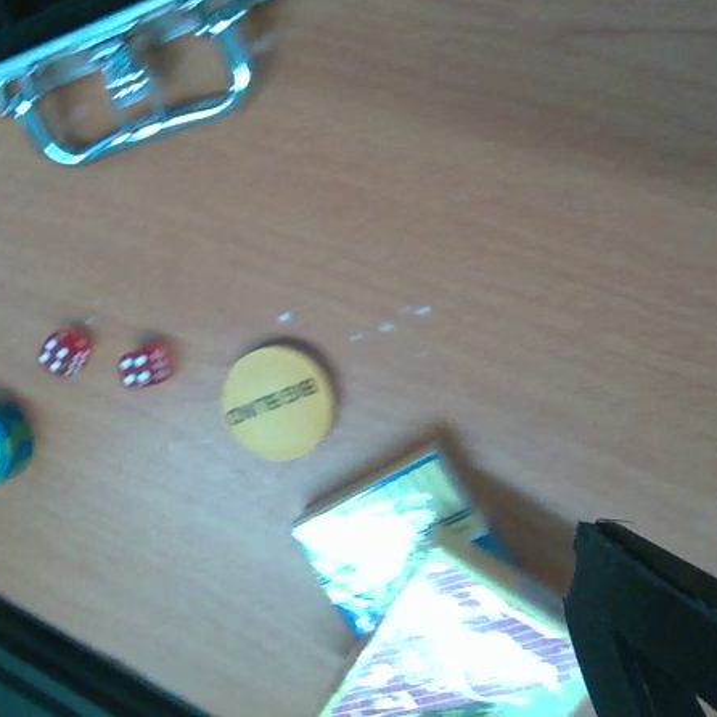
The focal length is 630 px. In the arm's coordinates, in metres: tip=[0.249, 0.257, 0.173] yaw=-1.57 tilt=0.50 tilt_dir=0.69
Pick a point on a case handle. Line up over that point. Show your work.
Case handle: at (131, 86)
Where the gripper would land: (410, 390)
Error right in the image ≈ -0.111 m
Error up in the image ≈ 0.120 m
Image right, in the arm's axes = (cos(yaw), sin(yaw)) = (cos(-1.57), sin(-1.57)) = (0.001, -1.000)
Image up, in the arm's axes = (-sin(yaw), cos(yaw)) = (1.000, 0.001)
Move = error right · image right + error up · image up = -0.111 · (0.001, -1.000) + 0.120 · (1.000, 0.001) = (0.120, 0.111) m
Goal = tip + move = (0.249, 0.257) + (0.120, 0.111) = (0.369, 0.368) m
Distance to move = √(0.120² + 0.111²) = 0.163 m
Lined up already (within 0.02 m)? 0.163 ≥ 0.02, so no
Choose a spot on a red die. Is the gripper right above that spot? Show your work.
Red die: at (145, 367)
Where the gripper would land: (410, 390)
Error right in the image ≈ -0.110 m
Error up in the image ≈ 0.005 m
Image right, in the arm's axes = (cos(yaw), sin(yaw)) = (cos(-1.57), sin(-1.57)) = (0.001, -1.000)
Image up, in the arm's axes = (-sin(yaw), cos(yaw)) = (1.000, 0.001)
Move = error right · image right + error up · image up = -0.110 · (0.001, -1.000) + 0.005 · (1.000, 0.001) = (0.005, 0.110) m
Goal = tip + move = (0.249, 0.257) + (0.005, 0.110) = (0.254, 0.367) m
Distance to move = √(0.005² + 0.110²) = 0.110 m
Lined up (within 0.02 m)? 0.110 ≥ 0.02, so no
